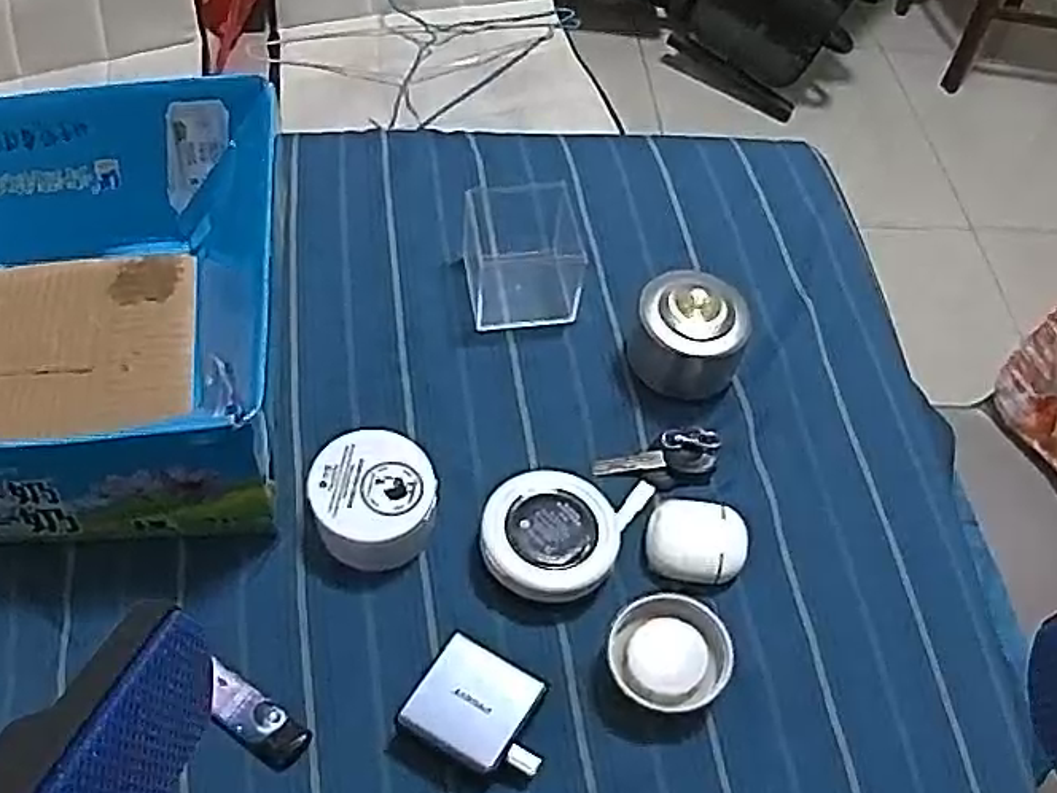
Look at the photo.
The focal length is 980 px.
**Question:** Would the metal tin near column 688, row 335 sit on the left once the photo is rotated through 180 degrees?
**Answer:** yes

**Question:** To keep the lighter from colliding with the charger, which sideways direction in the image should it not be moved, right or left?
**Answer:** right

